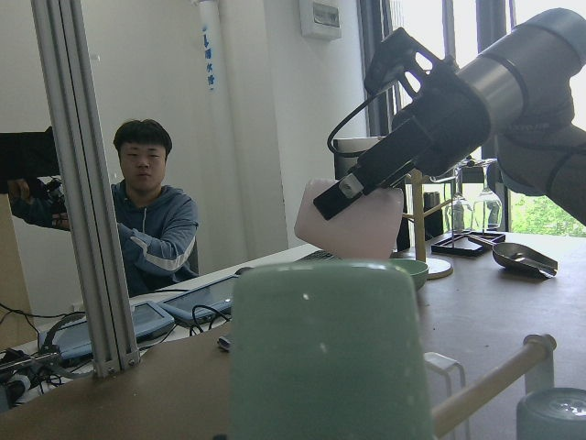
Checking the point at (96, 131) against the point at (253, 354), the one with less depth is the point at (253, 354).
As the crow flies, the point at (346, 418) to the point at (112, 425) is 55.2 cm.
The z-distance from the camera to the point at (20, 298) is 112.0 cm.
